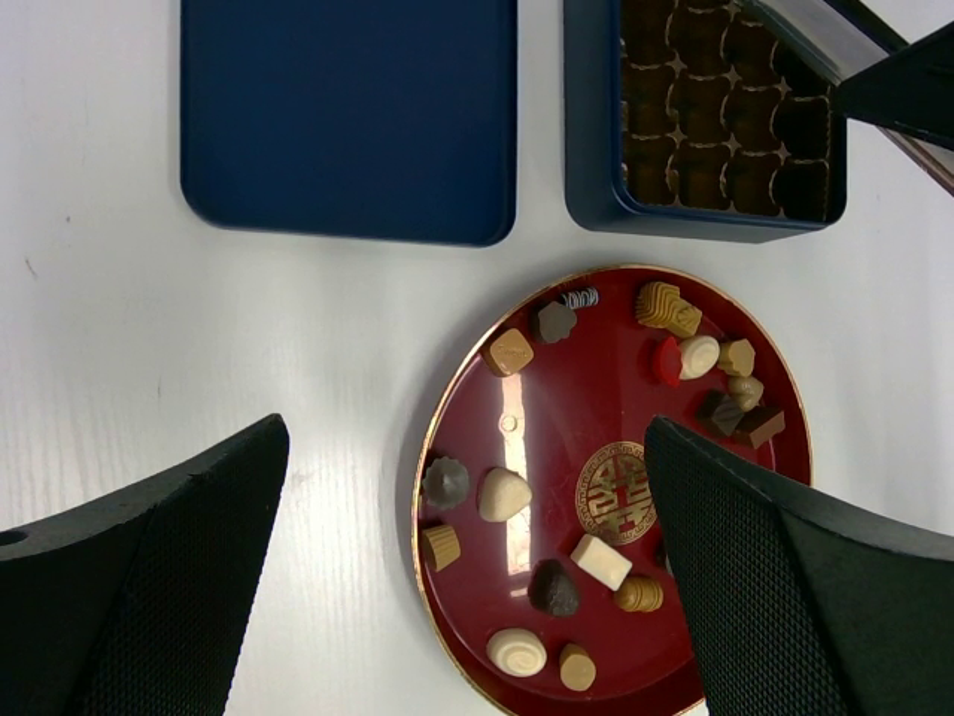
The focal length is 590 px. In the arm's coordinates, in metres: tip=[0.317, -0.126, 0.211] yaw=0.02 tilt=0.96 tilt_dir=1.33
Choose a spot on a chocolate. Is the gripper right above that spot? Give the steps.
Chocolate: pixel (555, 595)
Going straight down, the gripper lands at: (348, 405)
Error right in the image ≈ 0.124 m
Error up in the image ≈ -0.119 m
Image right, in the arm's axes = (cos(yaw), sin(yaw)) = (cos(0.02), sin(0.02)) = (1.000, 0.020)
Image up, in the arm's axes = (-sin(yaw), cos(yaw)) = (-0.020, 1.000)
Move = error right × image right + error up × image up = 0.124 × (1.000, 0.020) + (-0.119) × (-0.020, 1.000) = (0.126, -0.117) m
Target = tip + move = (0.317, -0.126) + (0.126, -0.117) = (0.443, -0.243) m
Distance to move = √(0.126² + (-0.117)²) = 0.172 m
Lined up (within 0.02 m)? 0.172 ≥ 0.02, so no
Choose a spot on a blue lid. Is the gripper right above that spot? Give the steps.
Blue lid: pixel (352, 118)
Going straight down, the gripper lands at: (348, 405)
Error right in the image ≈ 0.000 m
Error up in the image ≈ 0.164 m
Image right, in the arm's axes = (cos(yaw), sin(yaw)) = (cos(0.02), sin(0.02)) = (1.000, 0.020)
Image up, in the arm's axes = (-sin(yaw), cos(yaw)) = (-0.020, 1.000)
Move = error right × image right + error up × image up = 0.000 × (1.000, 0.020) + 0.164 × (-0.020, 1.000) = (-0.003, 0.164) m
Target = tip + move = (0.317, -0.126) + (-0.003, 0.164) = (0.314, 0.038) m
Distance to move = √((-0.003)² + 0.164²) = 0.164 m
Lined up (within 0.02 m)? 0.164 ≥ 0.02, so no
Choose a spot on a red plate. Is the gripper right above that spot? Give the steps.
Red plate: pixel (564, 421)
Going straight down, the gripper lands at: (348, 405)
Error right in the image ≈ 0.137 m
Error up in the image ≈ -0.013 m
Image right, in the arm's axes = (cos(yaw), sin(yaw)) = (cos(0.02), sin(0.02)) = (1.000, 0.020)
Image up, in the arm's axes = (-sin(yaw), cos(yaw)) = (-0.020, 1.000)
Move = error right × image right + error up × image up = 0.137 × (1.000, 0.020) + (-0.013) × (-0.020, 1.000) = (0.137, -0.010) m
Target = tip + move = (0.317, -0.126) + (0.137, -0.010) = (0.454, -0.136) m
Distance to move = √(0.137² + (-0.010)²) = 0.137 m
Lined up (within 0.02 m)? 0.137 ≥ 0.02, so no
